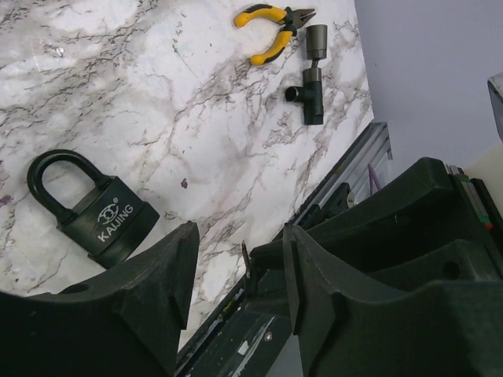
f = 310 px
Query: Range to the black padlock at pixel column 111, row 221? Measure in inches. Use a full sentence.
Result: In camera coordinates, the black padlock at pixel column 111, row 221 has a depth of 8.6 in.
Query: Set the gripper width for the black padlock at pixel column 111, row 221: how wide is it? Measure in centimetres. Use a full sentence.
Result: The physical width of the black padlock at pixel column 111, row 221 comes out to 4.8 cm.
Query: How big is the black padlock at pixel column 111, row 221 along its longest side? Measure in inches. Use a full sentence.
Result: The physical length of the black padlock at pixel column 111, row 221 comes to roughly 3.5 in.
